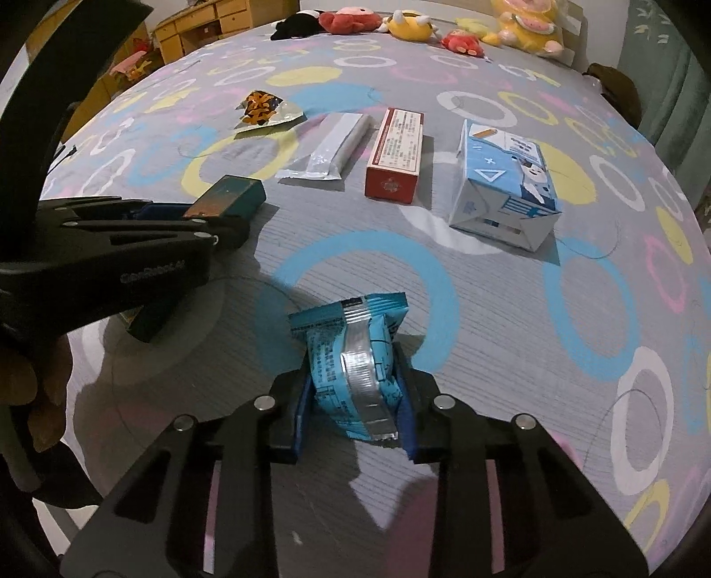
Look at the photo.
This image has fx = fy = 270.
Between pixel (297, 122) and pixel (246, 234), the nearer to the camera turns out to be pixel (246, 234).
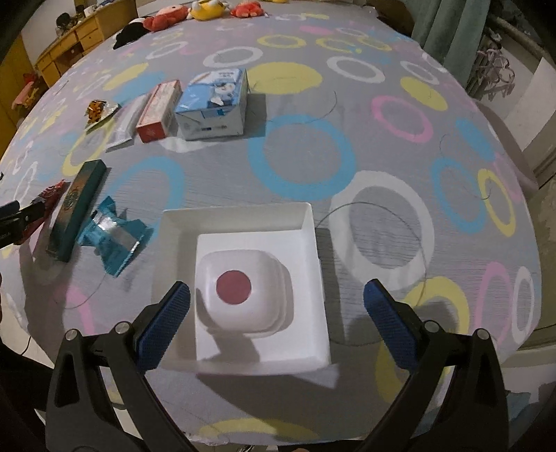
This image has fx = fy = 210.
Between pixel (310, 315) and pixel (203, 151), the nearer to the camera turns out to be pixel (310, 315).
